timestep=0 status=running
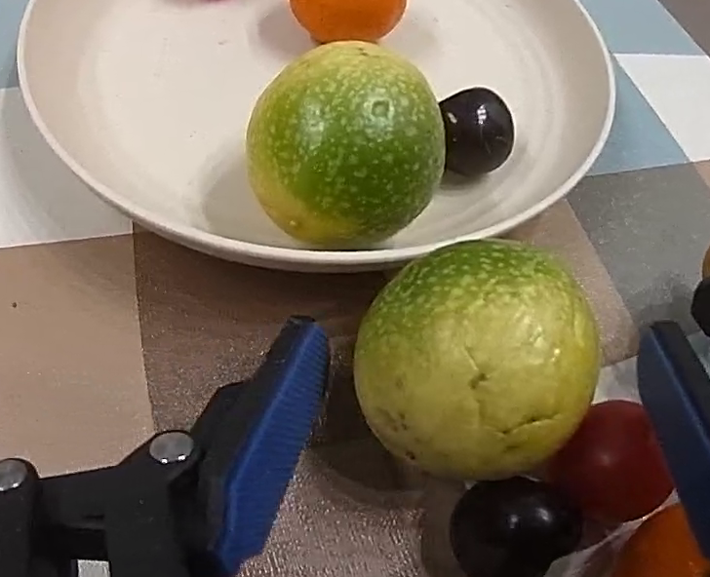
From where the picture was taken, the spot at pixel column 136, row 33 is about nineteen centimetres away.
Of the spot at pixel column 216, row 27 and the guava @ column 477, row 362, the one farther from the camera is the spot at pixel column 216, row 27.
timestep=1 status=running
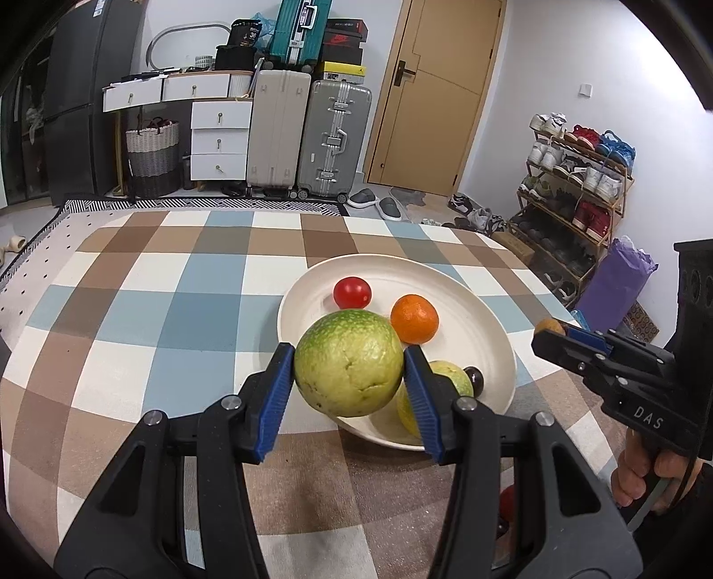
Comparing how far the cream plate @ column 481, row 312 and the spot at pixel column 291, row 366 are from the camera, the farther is the cream plate @ column 481, row 312.
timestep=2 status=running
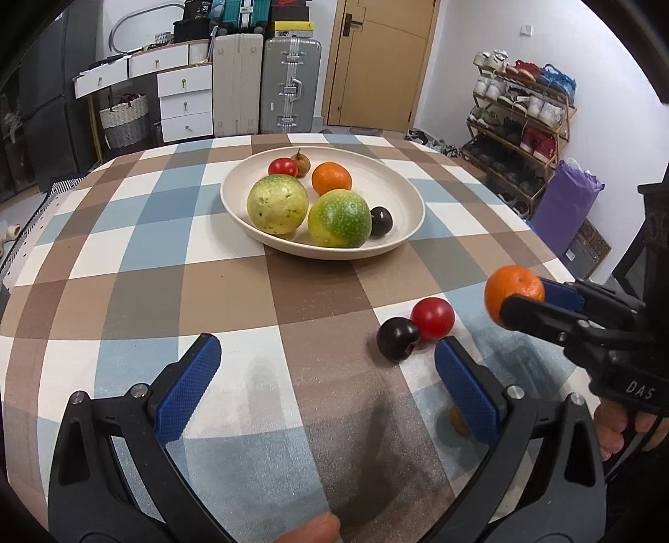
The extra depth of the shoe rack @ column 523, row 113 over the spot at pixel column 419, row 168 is fifty-three centimetres.
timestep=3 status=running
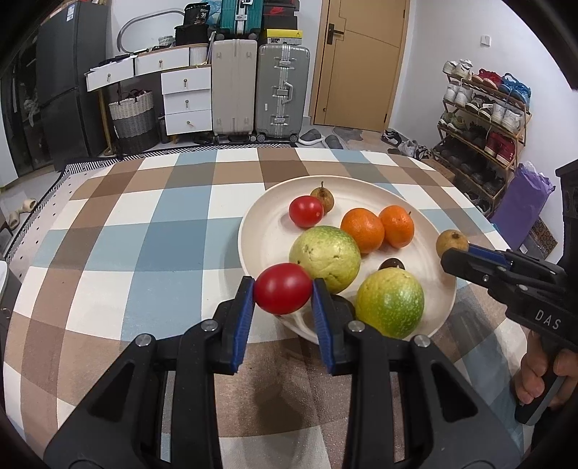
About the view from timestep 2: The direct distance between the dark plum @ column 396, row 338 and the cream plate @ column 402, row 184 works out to nineteen centimetres.
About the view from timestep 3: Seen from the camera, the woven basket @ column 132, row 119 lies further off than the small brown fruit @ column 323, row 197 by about ninety-four centimetres.
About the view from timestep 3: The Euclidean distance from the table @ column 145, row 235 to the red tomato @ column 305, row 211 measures sixteen centimetres.
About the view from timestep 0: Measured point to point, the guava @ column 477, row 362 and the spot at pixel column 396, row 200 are four centimetres apart.
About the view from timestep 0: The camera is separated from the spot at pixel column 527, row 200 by sixteen centimetres.
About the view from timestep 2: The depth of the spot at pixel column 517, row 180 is one hundred fourteen centimetres.
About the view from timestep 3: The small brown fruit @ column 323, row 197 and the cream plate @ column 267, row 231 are seven centimetres apart.
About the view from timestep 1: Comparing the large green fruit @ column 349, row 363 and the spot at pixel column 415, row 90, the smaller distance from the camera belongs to the large green fruit @ column 349, row 363.
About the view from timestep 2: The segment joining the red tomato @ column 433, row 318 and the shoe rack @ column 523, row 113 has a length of one hundred fifty-two centimetres.
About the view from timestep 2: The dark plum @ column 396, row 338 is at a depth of fourteen centimetres.
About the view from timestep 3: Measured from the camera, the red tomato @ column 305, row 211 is twenty centimetres away.
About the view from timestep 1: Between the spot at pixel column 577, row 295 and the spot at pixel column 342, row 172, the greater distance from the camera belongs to the spot at pixel column 342, row 172.
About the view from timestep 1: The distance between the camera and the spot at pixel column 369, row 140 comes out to one hundred ninety-four centimetres.
